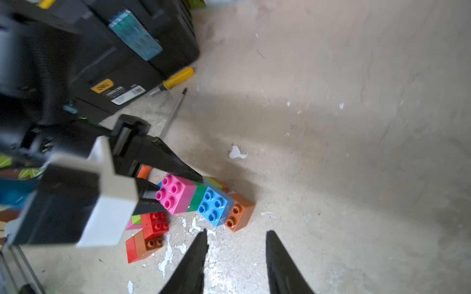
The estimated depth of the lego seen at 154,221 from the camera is 26.3 cm.
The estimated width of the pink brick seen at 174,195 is 3.6 cm.
